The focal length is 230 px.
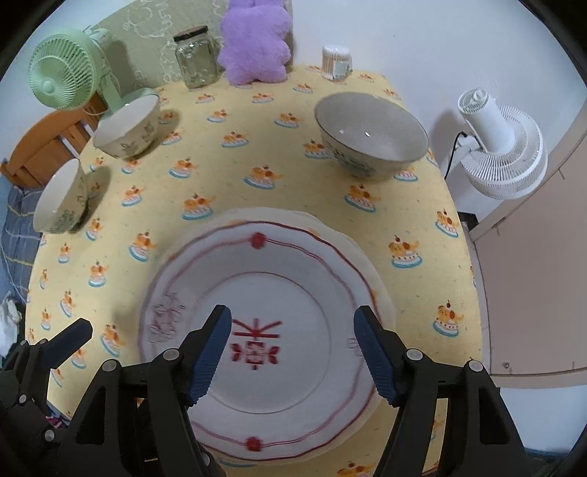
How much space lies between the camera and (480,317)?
18.4 centimetres

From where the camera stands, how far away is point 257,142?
276mm

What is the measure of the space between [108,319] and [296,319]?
0.716ft

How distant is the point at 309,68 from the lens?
0.38 meters

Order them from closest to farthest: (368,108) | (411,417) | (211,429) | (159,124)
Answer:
(411,417) < (211,429) < (368,108) < (159,124)

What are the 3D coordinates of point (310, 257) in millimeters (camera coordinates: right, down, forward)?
(14, 4, 166)

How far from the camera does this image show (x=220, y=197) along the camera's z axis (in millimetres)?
242

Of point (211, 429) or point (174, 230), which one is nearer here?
point (211, 429)

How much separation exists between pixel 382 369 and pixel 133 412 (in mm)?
102

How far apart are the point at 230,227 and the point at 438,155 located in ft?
2.59

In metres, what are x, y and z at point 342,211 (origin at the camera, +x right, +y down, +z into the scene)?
(0.054, -0.042, 0.233)

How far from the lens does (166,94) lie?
35.9 centimetres

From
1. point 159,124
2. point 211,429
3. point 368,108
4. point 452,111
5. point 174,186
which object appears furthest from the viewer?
point 452,111

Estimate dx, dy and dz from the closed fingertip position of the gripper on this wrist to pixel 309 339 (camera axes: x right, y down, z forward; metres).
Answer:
(0.012, 0.030, 0.032)

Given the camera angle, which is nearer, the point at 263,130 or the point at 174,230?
the point at 174,230

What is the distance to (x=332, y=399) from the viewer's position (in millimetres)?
130

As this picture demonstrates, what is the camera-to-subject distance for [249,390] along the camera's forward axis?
146mm

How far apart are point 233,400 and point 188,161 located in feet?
0.94

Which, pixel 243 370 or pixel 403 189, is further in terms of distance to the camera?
pixel 403 189

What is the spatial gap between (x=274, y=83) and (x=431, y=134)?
0.52 m

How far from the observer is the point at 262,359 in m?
0.16

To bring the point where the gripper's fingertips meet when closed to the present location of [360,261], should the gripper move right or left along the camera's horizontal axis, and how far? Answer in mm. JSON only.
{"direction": "right", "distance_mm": 50}

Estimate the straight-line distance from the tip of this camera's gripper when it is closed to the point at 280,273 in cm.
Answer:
5.2

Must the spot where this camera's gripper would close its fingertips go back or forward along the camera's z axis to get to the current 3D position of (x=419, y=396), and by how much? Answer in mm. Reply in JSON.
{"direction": "back", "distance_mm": 77}

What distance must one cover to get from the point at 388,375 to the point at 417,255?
0.18 meters

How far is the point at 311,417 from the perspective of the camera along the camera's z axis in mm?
126

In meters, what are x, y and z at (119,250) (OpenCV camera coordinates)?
(-0.212, -0.001, 0.220)
